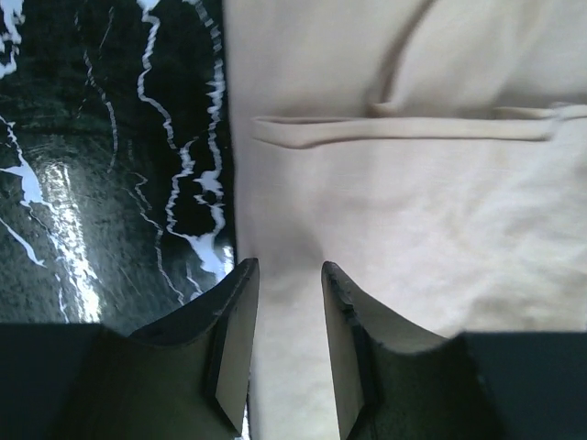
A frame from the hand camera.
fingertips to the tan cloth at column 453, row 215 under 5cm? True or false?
false
